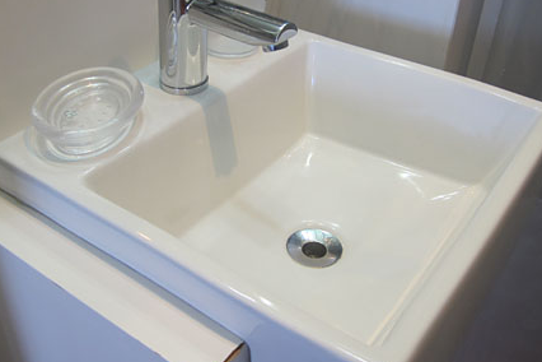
Q: Report the longest visible dimension of the sink bowl interior. Roughly is fine. Tell me briefly.
A: Maybe 40 cm.
Q: How far is the glass soap dish from me, looking through this camera? Roughly is fine. Answer in a sentence.
A: It's roughly 87 cm from the lens.
Q: Ranking the sink bowl interior and the chrome faucet by distance from the camera, which comes out farther? Tell me briefly.
A: The sink bowl interior, I'd say.
Q: How wide do my fingers need to spread to hold the glass soap dish? Roughly is fine. Answer in a sentence.
A: I'd put it at 10 cm.
